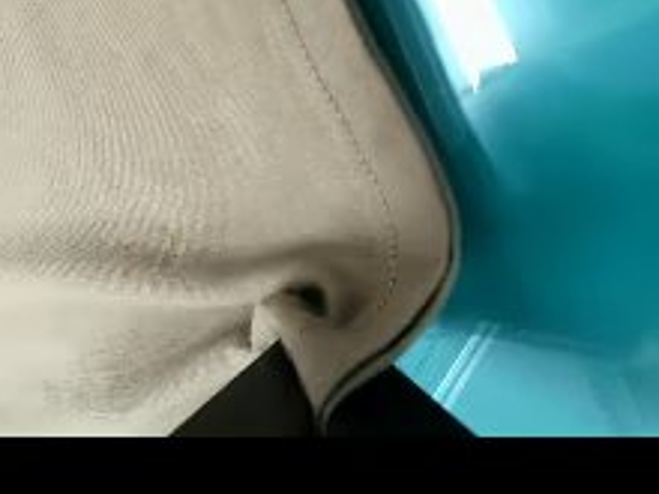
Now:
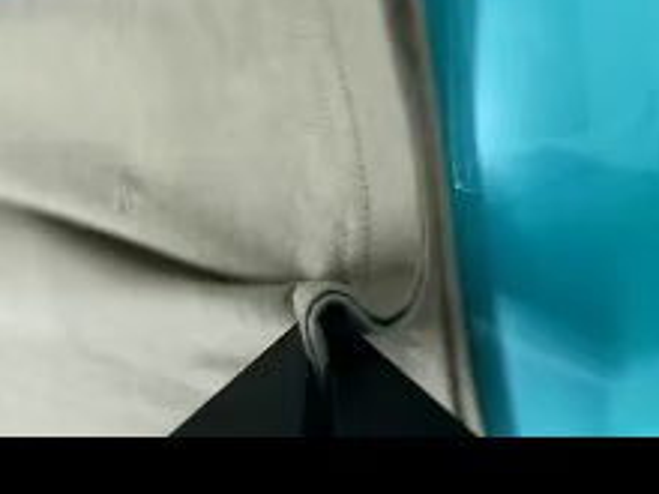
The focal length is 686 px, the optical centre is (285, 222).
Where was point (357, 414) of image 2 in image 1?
on the gripper
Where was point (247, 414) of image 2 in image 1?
on the gripper
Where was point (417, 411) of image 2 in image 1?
on the gripper
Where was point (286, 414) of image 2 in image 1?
on the gripper
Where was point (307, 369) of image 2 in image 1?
on the gripper
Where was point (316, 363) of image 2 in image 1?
on the gripper
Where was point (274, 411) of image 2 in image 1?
on the gripper
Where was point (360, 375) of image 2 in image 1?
on the gripper
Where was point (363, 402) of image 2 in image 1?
on the gripper
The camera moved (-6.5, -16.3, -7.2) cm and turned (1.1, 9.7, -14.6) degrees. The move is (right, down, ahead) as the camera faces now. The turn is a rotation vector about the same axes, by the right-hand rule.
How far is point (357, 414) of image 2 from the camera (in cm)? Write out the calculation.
Same point in image 1: it moves with the camera, so can't triangulate
Estimated depth ≈ 11.4 cm
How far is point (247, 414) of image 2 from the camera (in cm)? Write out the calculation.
Same point in image 1: it moves with the camera, so can't triangulate
Estimated depth ≈ 11.4 cm
